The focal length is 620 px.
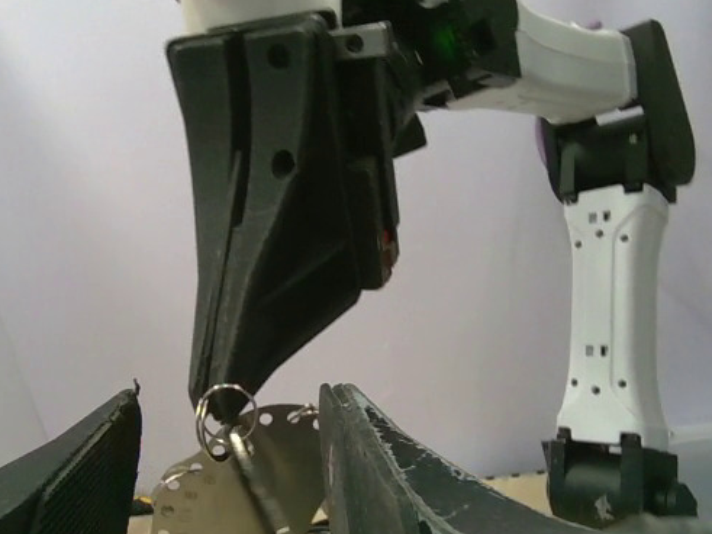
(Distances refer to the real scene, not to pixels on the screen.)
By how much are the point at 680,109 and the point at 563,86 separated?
13.1cm

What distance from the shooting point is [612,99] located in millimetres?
481

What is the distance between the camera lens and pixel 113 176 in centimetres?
82.9

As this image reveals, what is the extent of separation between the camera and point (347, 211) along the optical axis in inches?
8.75

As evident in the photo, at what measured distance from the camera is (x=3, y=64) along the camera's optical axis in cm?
82.5

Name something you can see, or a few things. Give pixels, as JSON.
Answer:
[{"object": "small silvery ring", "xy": [228, 407]}]

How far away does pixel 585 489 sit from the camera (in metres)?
0.456

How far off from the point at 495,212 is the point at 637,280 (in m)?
0.280

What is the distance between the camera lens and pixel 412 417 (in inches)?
32.20

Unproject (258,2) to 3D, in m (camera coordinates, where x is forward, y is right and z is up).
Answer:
(0.203, -0.032, 0.086)

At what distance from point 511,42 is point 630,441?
0.281m

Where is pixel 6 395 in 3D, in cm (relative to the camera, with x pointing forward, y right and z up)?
(87.7, -53.1, -19.5)

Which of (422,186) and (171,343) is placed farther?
(171,343)

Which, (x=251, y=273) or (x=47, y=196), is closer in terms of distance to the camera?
(x=251, y=273)

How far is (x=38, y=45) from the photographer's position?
81.1cm

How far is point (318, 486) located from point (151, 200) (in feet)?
2.308

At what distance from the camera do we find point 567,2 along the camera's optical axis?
2.279ft

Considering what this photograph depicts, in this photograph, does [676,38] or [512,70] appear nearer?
[512,70]
